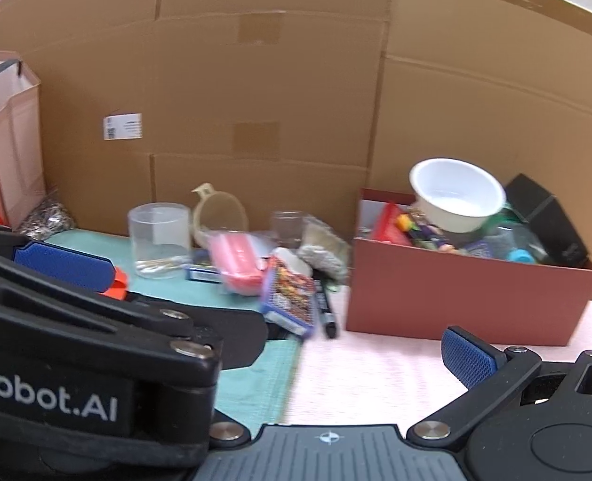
Q1. Work out how far the surface at <548, 19> is from the camera's viewpoint. Measure in m.
A1. 0.333 m from the camera.

Q2. How far are the surface at <138, 216> and the surface at <404, 326> from each other? Measure in m.
A2. 0.361 m or so.

Q3. Give me the depth of the surface at <372, 212>. Measure in m.
A3. It's roughly 0.477 m from the lens.

